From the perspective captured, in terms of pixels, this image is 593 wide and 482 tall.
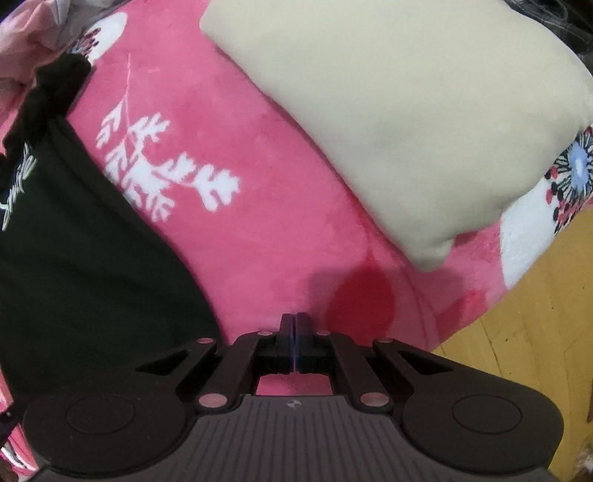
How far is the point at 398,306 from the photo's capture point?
157mm

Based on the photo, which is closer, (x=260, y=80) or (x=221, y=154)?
(x=260, y=80)

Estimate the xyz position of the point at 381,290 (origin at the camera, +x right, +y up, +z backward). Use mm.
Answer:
(51, -15, -159)

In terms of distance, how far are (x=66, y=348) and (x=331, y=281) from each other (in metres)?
0.25

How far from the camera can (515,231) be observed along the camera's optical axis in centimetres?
14.4

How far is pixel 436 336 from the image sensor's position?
155mm

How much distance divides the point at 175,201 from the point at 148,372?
0.453 ft

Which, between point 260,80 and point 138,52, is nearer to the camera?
point 260,80

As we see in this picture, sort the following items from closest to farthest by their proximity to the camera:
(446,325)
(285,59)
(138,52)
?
(285,59) < (446,325) < (138,52)

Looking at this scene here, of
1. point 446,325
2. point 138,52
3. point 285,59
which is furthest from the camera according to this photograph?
point 138,52

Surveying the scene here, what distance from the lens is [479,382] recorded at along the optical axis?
0.06 metres

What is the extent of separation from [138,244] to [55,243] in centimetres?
11.4

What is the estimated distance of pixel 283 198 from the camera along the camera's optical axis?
168 millimetres

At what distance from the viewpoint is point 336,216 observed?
0.531 feet

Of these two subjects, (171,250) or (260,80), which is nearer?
(260,80)

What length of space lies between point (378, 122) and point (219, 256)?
0.12 meters

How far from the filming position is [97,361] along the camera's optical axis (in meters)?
0.19

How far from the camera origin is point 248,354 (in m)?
0.09

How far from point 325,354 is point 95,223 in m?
0.21

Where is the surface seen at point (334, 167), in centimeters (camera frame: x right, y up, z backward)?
(2.3, 5.4, -15.2)

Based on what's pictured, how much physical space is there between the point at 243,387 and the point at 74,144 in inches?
11.28

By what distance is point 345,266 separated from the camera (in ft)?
0.53

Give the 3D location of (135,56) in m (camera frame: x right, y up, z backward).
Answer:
(-0.163, 0.213, -0.196)
